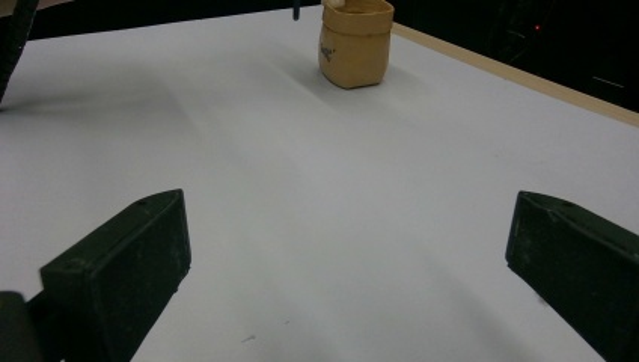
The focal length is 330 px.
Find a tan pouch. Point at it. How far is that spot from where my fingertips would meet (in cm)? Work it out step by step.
Where the fingertips would meet: pixel (344, 199), depth ≈ 11.2 cm
Tan pouch: pixel (357, 23), depth ≈ 30.9 cm
Ahead = object depth − fingertip depth = 30.9 − 11.2 = 19.7 cm
Right of the fingertips ≈ 2.8 cm
Down from the fingertips ≈ -15.5 cm
Straight-line distance = √(ahead² + right² + down²) = √(19.7² + 2.8² + (-15.5)²) = 25.2 cm
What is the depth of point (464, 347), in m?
0.15
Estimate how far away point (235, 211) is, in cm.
21.4
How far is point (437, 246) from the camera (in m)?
0.20
